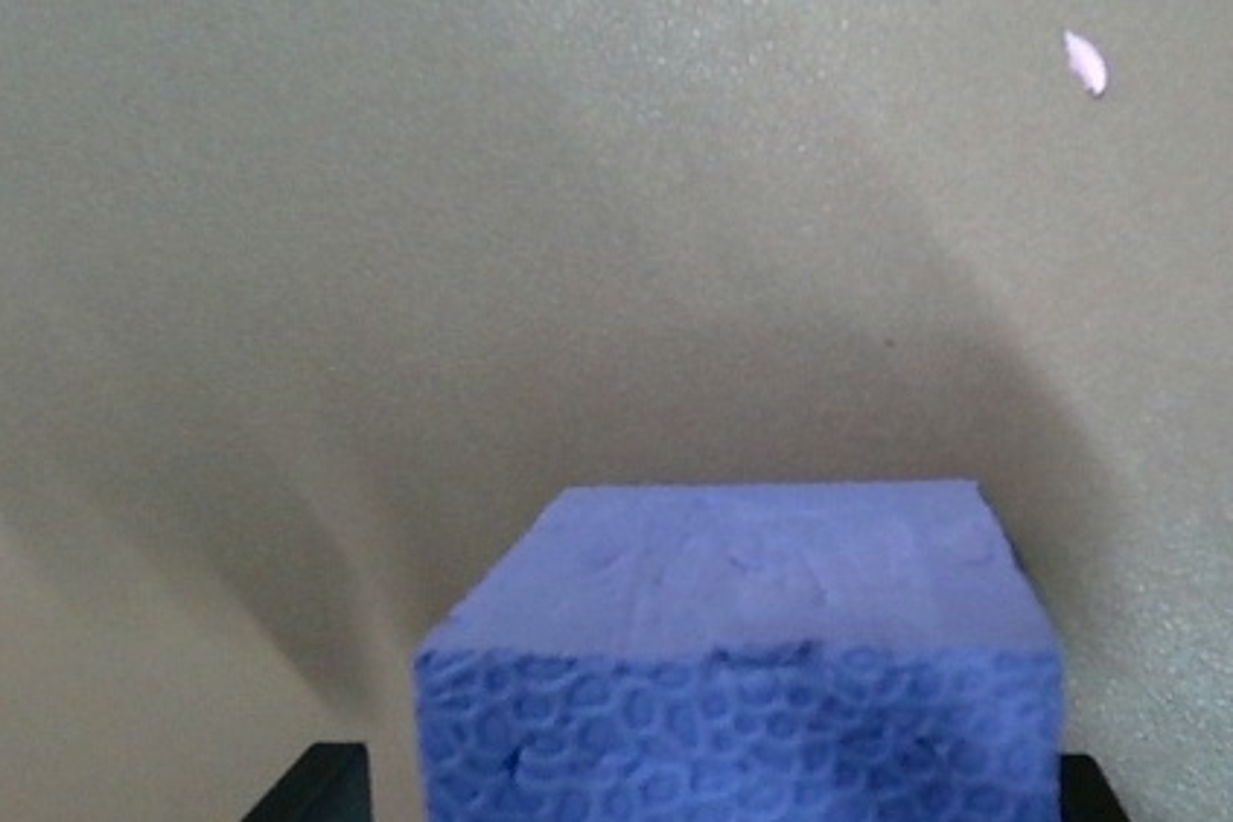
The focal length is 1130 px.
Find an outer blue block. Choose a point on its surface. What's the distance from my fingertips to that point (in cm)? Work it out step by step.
Where the fingertips would meet: pixel (704, 810), depth ≈ 16.4 cm
Outer blue block: pixel (738, 727), depth ≈ 10.2 cm
Forward = object depth - fingertip depth = 10.2 - 16.4 = -6.2 cm
Right of the fingertips ≈ 0.7 cm
Down from the fingertips ≈ -3.1 cm
Distance = sqrt(forward^2 + right^2 + down^2) = sqrt((-6.2)^2 + 0.7^2 + (-3.1)^2) = 7.0 cm
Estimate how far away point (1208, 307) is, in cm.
15.3
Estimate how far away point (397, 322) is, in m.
0.161
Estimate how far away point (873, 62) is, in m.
0.151
